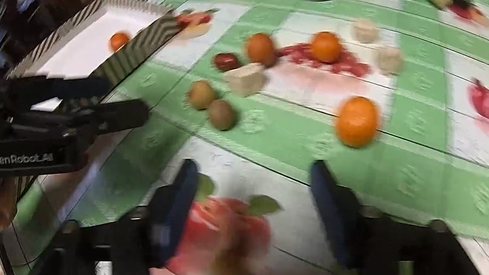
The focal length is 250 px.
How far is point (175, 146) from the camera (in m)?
0.191
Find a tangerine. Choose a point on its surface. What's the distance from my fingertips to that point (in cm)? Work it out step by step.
Where the fingertips would meet: at (255, 169), depth ≈ 12.9 cm
Tangerine: at (357, 116), depth ≈ 15.0 cm
Ahead = object depth - fingertip depth = 15.0 - 12.9 = 2.1 cm
Right of the fingertips ≈ 6.6 cm
Down from the fingertips ≈ -2.6 cm
Distance = √(ahead² + right² + down²) = √(2.1² + 6.6² + (-2.6)²) = 7.4 cm
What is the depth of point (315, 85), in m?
0.212
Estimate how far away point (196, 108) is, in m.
0.211
